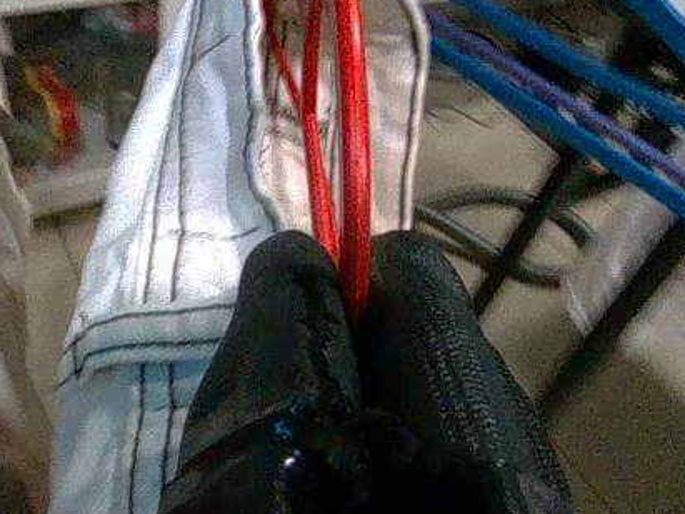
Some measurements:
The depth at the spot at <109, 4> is 90 cm.
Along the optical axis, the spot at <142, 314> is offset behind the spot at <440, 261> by 4 cm.
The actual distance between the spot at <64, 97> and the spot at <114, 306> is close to 94 cm.
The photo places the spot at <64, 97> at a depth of 96 cm.
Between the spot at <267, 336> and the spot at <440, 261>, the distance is 3 cm.
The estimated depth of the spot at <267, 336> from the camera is 7 cm.
